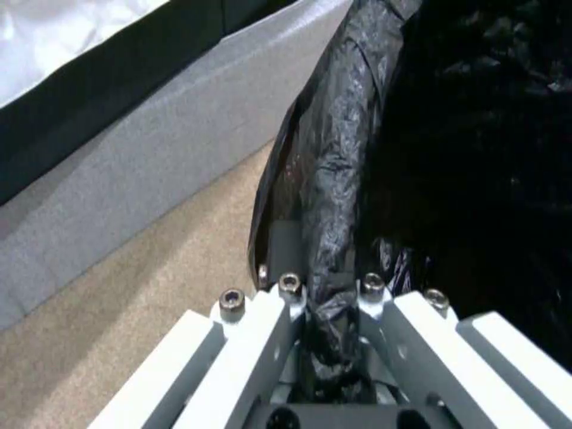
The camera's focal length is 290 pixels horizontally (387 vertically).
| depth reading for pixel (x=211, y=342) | 3 inches |
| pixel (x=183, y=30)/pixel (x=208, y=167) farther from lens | Pixel (x=208, y=167) |
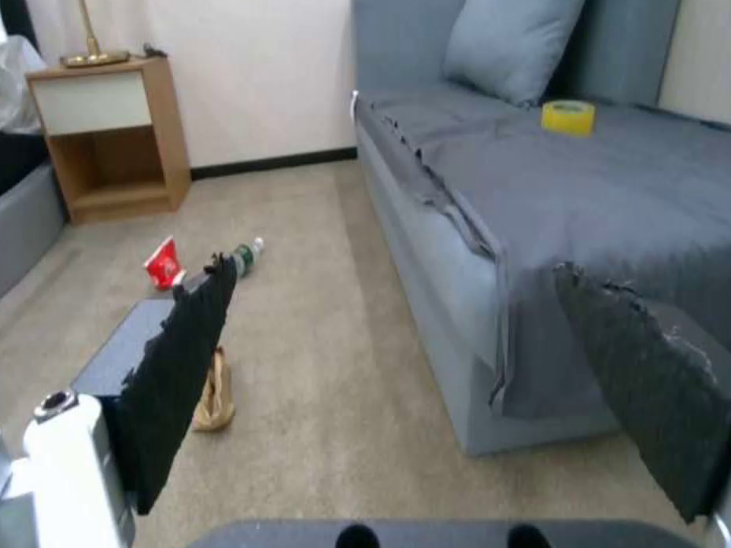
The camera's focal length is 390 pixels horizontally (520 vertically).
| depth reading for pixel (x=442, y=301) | 26 inches |
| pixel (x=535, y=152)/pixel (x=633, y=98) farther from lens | Pixel (x=633, y=98) |
